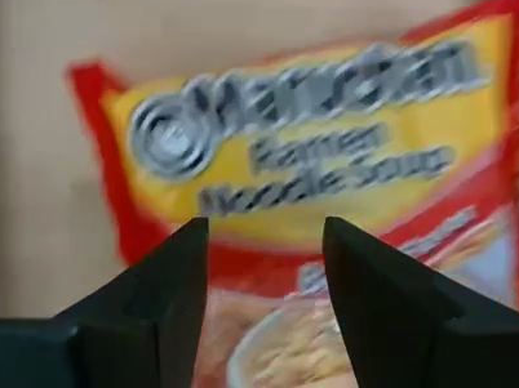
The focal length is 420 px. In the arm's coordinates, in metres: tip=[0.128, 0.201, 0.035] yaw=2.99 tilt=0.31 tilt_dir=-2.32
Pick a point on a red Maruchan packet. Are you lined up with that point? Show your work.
Red Maruchan packet: at (355, 130)
Spot straight below the gripper: (258, 226)
Error right in the picture ≈ 0.026 m
Error up in the picture ≈ 0.026 m
Picture right, in the arm's axes = (cos(yaw), sin(yaw)) = (cos(2.99), sin(2.99)) = (-0.989, 0.151)
Picture up, in the arm's axes = (-sin(yaw), cos(yaw)) = (-0.151, -0.989)
Move = error right × picture right + error up × picture up = 0.026 × (-0.989, 0.151) + 0.026 × (-0.151, -0.989) = (-0.030, -0.022) m
New position = tip + move = (0.128, 0.201) + (-0.030, -0.022) = (0.098, 0.179) m
Distance to move = √((-0.030)² + (-0.022)²) = 0.037 m
Lined up (within 0.02 m)? 0.037 ≥ 0.02, so no
